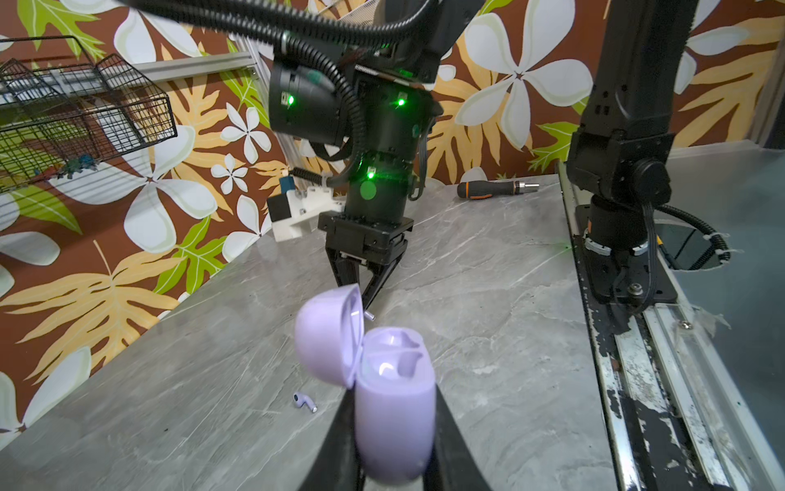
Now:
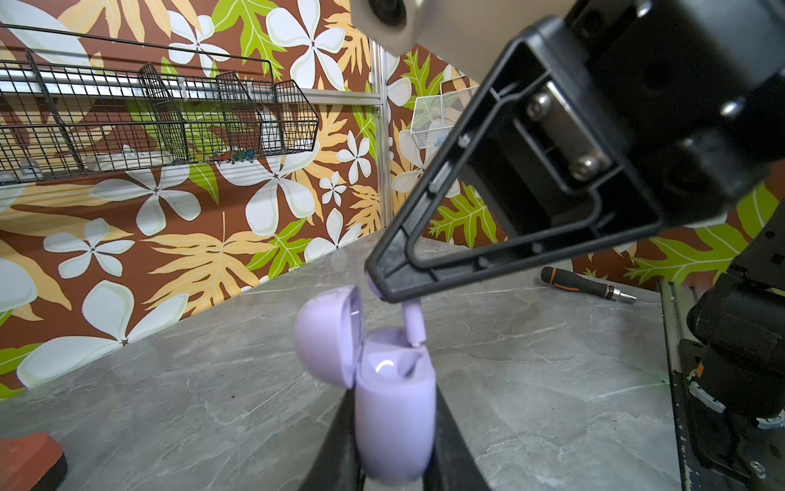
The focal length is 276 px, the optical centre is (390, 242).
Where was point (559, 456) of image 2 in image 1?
[491, 345]
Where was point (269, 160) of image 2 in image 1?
[131, 163]
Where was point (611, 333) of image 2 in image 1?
[522, 223]
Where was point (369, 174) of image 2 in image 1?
[270, 146]
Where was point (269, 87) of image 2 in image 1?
[89, 71]
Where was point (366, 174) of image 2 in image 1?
[266, 148]
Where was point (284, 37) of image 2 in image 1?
[87, 2]
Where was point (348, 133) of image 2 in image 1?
[227, 106]
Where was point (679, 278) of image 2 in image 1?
[568, 156]
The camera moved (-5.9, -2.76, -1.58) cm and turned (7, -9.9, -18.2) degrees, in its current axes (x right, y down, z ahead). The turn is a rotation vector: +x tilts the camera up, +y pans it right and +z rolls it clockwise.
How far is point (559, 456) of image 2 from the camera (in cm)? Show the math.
Same point in image 1: (491, 345)
Lens distortion: small, but non-square pixels can throw off triangulation
Depth by eye ≈ 28.6 cm
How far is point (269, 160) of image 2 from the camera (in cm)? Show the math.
Same point in image 1: (131, 163)
Lens distortion: small
Without the rotation = (131, 163) rotated by (-7, 9.9, 18.2) degrees = (241, 147)
Parallax in x = 241 - 269 = -28 px
Pixels from centre = 241 - 390 = -149 px
Depth = (focal length · move right - pixels from centre · move ahead) / parallax = (276 · (-5.9) - (-149) · (-1.58)) / (-28) = (-1628.4 - 235.42) / (-28) = -1863.82 / (-28) = 66.6 cm
